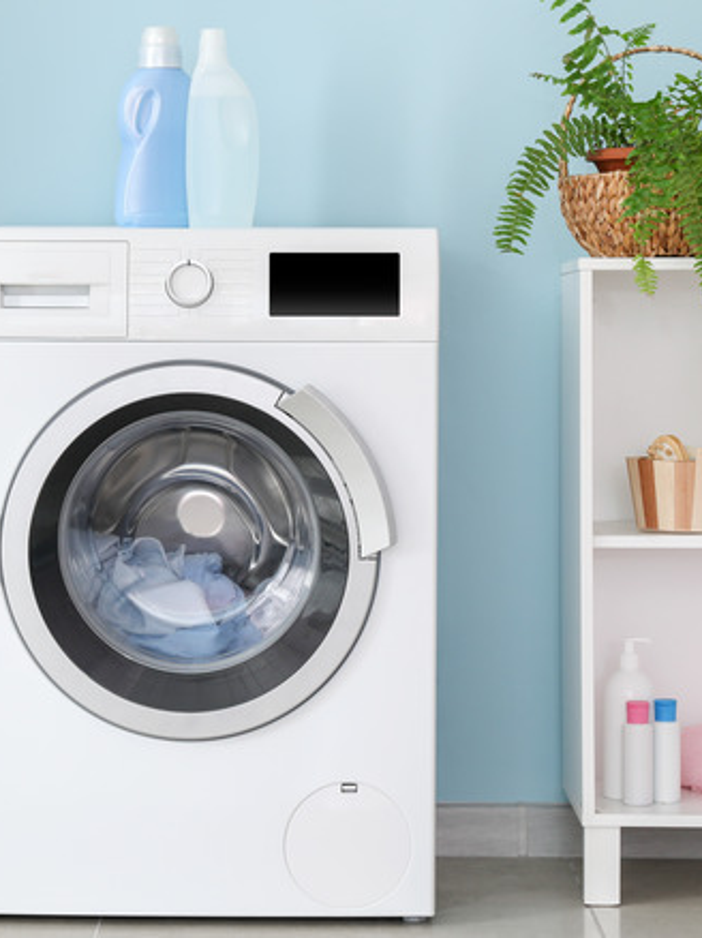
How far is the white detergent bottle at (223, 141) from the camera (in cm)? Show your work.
Opposite edges: (223, 31), (222, 229)
True size: about 29.2 cm
Apparent size = sqrt((223 - 222)^2 + (229 - 31)^2) = 198 px
Focal length: about 1580 px
Depth = focal length * true size / apparent size = 1580 * 29.2 / 198 = 233.0 cm
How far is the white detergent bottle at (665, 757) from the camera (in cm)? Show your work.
Opposite edges: (667, 697), (667, 805)
True size: about 16.3 cm
Apparent size = 805 - 697 = 108 px
Depth = focal length * true size / apparent size = 1580 * 16.3 / 108 = 238.5 cm
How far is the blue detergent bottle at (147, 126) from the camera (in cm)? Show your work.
Opposite edges: (153, 26), (151, 228)
True size: about 30.3 cm
Apparent size = sqrt((153 - 151)^2 + (228 - 26)^2) = 202 px
Depth = focal length * true size / apparent size = 1580 * 30.3 / 202 = 237.0 cm
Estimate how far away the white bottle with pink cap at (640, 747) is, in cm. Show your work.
Opposite edges: (638, 700), (638, 807)
True size: about 16.3 cm
Apparent size = 807 - 700 = 107 px
Depth = focal length * true size / apparent size = 1580 * 16.3 / 107 = 240.7 cm
